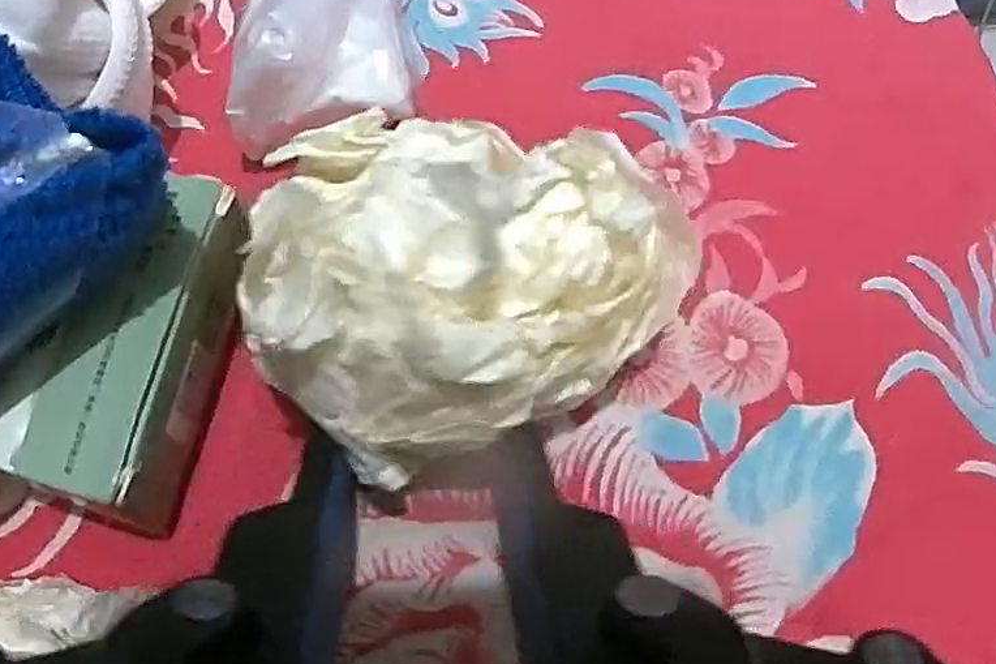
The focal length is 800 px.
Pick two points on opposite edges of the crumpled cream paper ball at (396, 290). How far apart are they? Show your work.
Actual size ≈ 6.5 cm
Edge pixels: (254, 358), (648, 171)
Apparent size = sqrt((648 - 254)^2 + (358 - 171)^2) = 436 px
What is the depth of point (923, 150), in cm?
16.6
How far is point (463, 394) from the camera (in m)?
0.104
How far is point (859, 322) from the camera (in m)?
0.141
